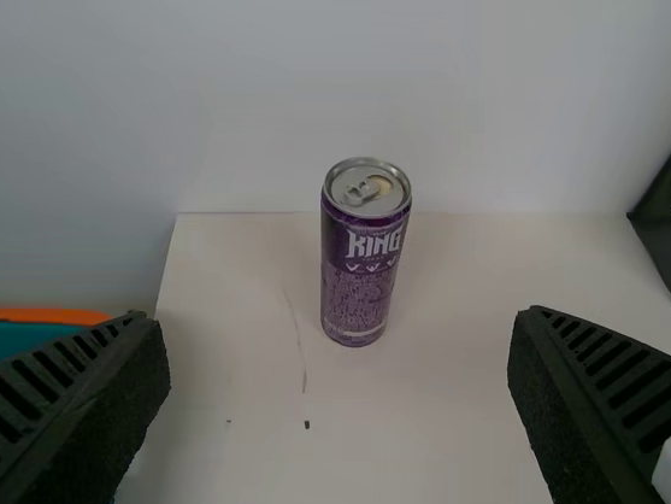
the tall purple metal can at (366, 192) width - 52 millimetres
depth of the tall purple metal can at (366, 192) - 286 millimetres
